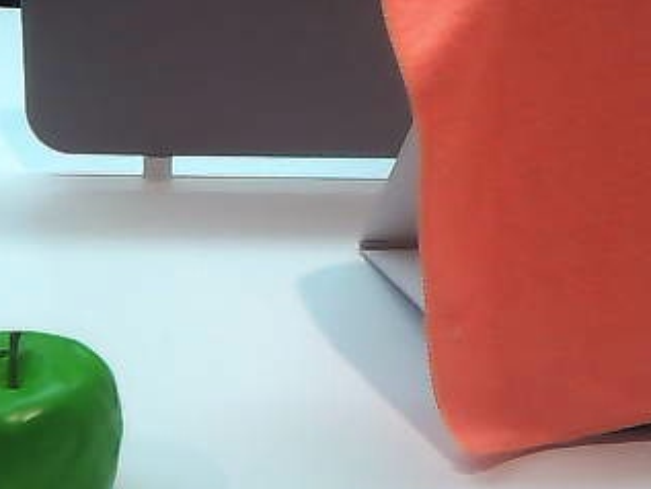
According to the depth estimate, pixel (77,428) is 32.4 cm from the camera.
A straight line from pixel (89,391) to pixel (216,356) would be 16.3 cm long.
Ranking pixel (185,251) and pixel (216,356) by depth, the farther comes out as pixel (185,251).
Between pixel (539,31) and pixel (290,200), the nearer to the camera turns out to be pixel (539,31).
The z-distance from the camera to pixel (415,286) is 57.3 cm.
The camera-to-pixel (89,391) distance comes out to 33.2 cm.
